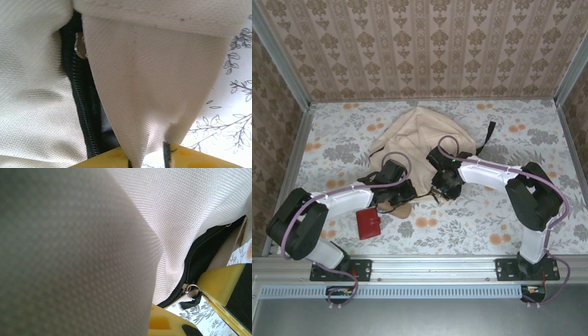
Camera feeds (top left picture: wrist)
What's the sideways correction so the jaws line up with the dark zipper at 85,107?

left: 30 millimeters

